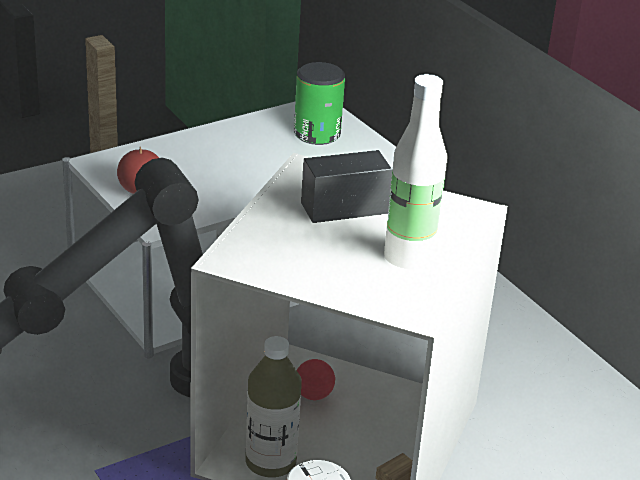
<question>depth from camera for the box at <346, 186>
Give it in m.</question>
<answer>1.61 m from the camera.</answer>
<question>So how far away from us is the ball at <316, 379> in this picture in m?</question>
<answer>I'd estimate 1.80 m.</answer>
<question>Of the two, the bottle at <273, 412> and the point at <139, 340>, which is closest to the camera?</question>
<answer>The bottle at <273, 412>, by the look of it.</answer>
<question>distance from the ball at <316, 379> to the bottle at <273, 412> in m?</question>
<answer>roughly 0.17 m</answer>
